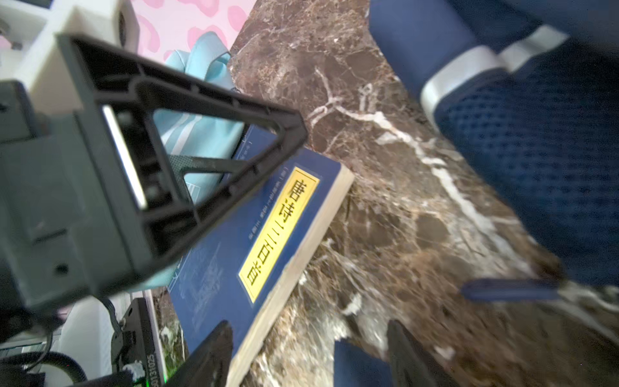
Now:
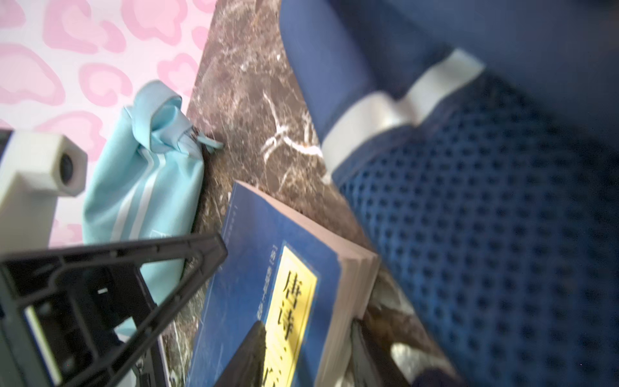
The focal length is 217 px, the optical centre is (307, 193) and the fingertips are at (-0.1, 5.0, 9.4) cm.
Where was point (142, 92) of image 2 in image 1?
[201, 39]
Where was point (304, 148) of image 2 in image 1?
[358, 115]
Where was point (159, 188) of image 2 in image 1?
[195, 136]
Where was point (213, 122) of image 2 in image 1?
[249, 90]
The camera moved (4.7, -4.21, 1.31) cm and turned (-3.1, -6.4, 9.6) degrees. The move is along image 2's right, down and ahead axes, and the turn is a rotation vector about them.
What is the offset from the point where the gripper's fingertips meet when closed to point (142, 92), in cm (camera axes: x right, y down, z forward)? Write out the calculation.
In image 1: (201, 39)
Lens distortion: small
With the camera's turn undone = (201, 39) rotated by (3.1, 6.4, -9.6) degrees = (202, 48)
Shift in x = 202 - 142 = 60 px
Pixels from centre = 202 - 307 = -105 px
Depth = (focal length · move right - pixels from centre · move ahead) / shift = (217 · 4.7 - (-105) · 1.31) / 60 = (1019.9 - (-137.55)) / 60 = 1157.45 / 60 = 19.3 cm
Right of the camera ≈ -14.6 cm
Down from the camera ≈ -8.5 cm
Offset = (right, down, depth) - fingertips = (-14.6, -8.5, 19.3) - (-0.1, 5.0, 9.4) = (-14.5, -13.5, 9.9) cm
Would the fingertips close on that exact spot? no
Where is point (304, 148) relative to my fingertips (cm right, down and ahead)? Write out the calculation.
In image 1: (358, 115)
Lens distortion: small
With the camera's turn undone = (358, 115) rotated by (3.1, 6.4, -9.6) degrees = (370, 89)
Shift in x = 370 - 304 = 66 px
Pixels from centre = 370 - 307 = 63 px
Depth = (focal length · move right - pixels from centre · move ahead) / shift = (217 · 4.7 - 63 · 1.31) / 66 = (1019.9 - 82.53) / 66 = 937.37 / 66 = 14.2 cm
Right of the camera = (x - centre x) · depth / focal length = (304 - 307) · 14.2 / 217 = -0.2 cm
Down from the camera = (y - centre y) · depth / focal length = (148 - 193) · 14.2 / 217 = -2.9 cm
Offset = (right, down, depth) - fingertips = (-0.2, -2.9, 14.2) - (-0.1, 5.0, 9.4) = (-0.1, -7.9, 4.8) cm
Would the fingertips close on that exact spot? no
